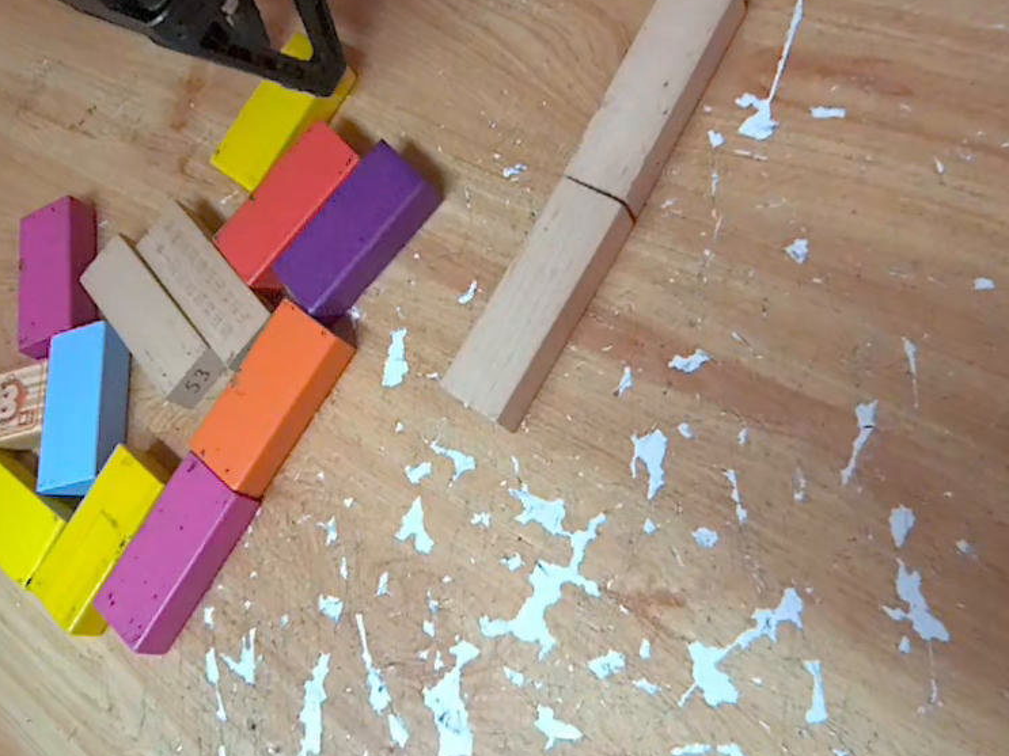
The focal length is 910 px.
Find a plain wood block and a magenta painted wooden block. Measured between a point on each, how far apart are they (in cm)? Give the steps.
Plain wood block: pixel (508, 354), depth ≈ 28.6 cm
Magenta painted wooden block: pixel (192, 530), depth ≈ 31.3 cm
Gap across the image ≈ 12.2 cm
Depth gap = 31.3 - 28.6 = 2.7 cm
Total distance = sqrt(gap across the image^2 + depth gap^2) = sqrt(12.2^2 + 2.7^2) = 12.5 cm
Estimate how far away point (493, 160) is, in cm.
32.6
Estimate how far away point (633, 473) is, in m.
0.27
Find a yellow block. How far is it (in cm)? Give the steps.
Position in the image: (118, 501)
Edge pixels: (57, 621), (153, 473)
Size in pixels = sqrt((153 - 57)^2 + (621 - 473)^2) = 176 px
True size ≈ 6.0 cm
Depth = focal length * true size / size in pixels = 910 * 6.0 / 176 = 31.0 cm
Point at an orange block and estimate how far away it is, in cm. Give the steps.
Position in the image: (264, 411)
Edge pixels: (220, 478), (321, 325)
Size in pixels = sqrt((321 - 220)^2 + (478 - 325)^2) = 183 px
True size ≈ 6.0 cm
Depth = focal length * true size / size in pixels = 910 * 6.0 / 183 = 29.8 cm
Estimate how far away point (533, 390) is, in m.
0.29
